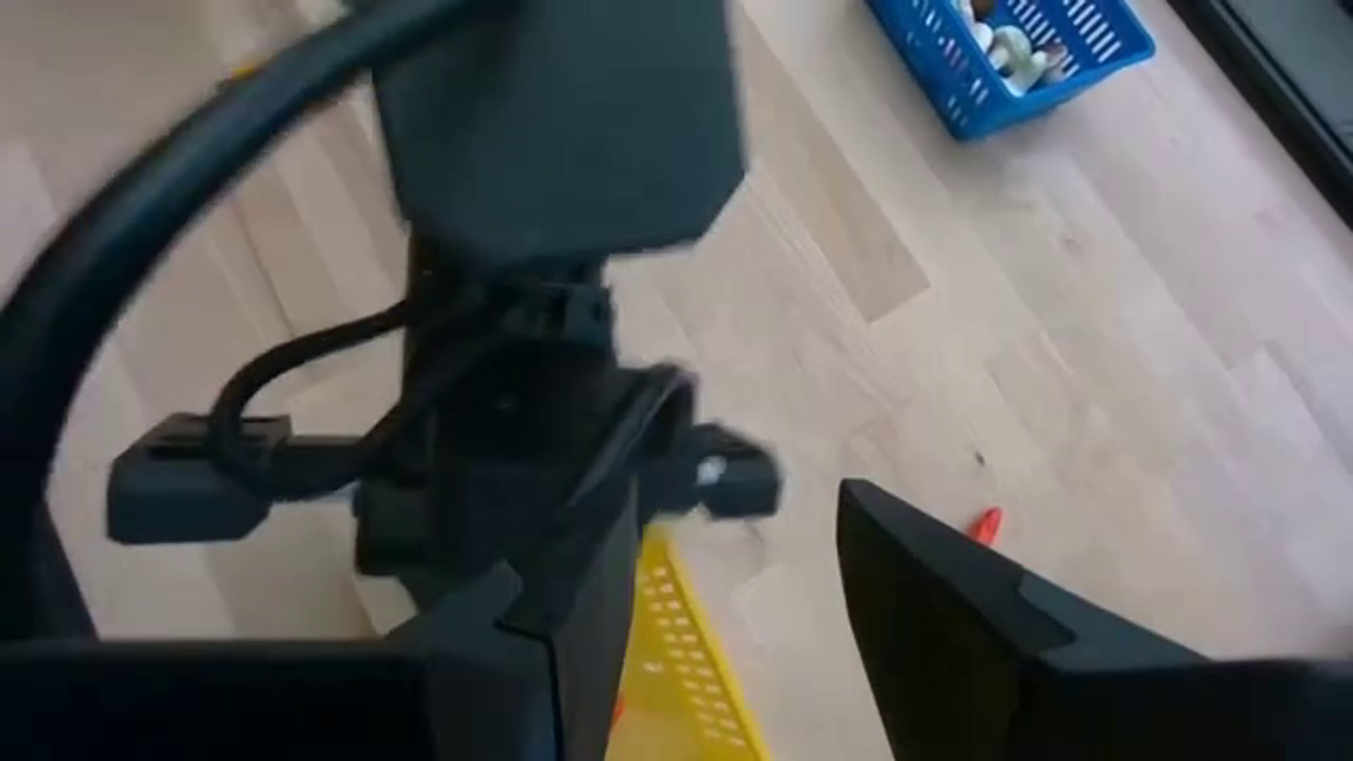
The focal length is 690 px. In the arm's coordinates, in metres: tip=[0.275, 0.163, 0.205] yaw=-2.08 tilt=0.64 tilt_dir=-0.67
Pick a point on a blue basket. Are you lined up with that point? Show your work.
Blue basket: at (1106, 34)
Going straight down, the gripper lands at: (648, 547)
Gap right in the picture: about 0.267 m
Gap up in the picture: about 0.296 m
Picture right, in the arm's axes = (cos(yaw), sin(yaw)) = (cos(-2.08), sin(-2.08)) = (-0.487, -0.873)
Picture up, in the arm's axes = (-sin(yaw), cos(yaw)) = (0.873, -0.487)
Move = gap right * picture right + gap up * picture up = 0.267 * (-0.487, -0.873) + 0.296 * (0.873, -0.487) = (0.128, -0.377) m
Target = tip + move = (0.275, 0.163) + (0.128, -0.377) = (0.403, -0.214) m
Distance to move = sqrt(0.128^2 + (-0.377)^2) = 0.398 m
Lined up (within 0.02 m)? 0.398 >= 0.02, so no
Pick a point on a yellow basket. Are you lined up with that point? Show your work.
Yellow basket: at (683, 717)
Going straight down, the gripper lands at: (648, 547)
Gap right in the picture: about 0.016 m
Gap up in the picture: about -0.072 m
Picture right, in the arm's axes = (cos(yaw), sin(yaw)) = (cos(-2.08), sin(-2.08)) = (-0.487, -0.873)
Picture up, in the arm's axes = (-sin(yaw), cos(yaw)) = (0.873, -0.487)
Move = gap right * picture right + gap up * picture up = 0.016 * (-0.487, -0.873) + (-0.072) * (0.873, -0.487) = (-0.071, 0.021) m
Target = tip + move = (0.275, 0.163) + (-0.071, 0.021) = (0.204, 0.184) m
Distance to move = sqrt((-0.071)^2 + 0.021^2) = 0.074 m
Lined up (within 0.02 m)? 0.074 >= 0.02, so no
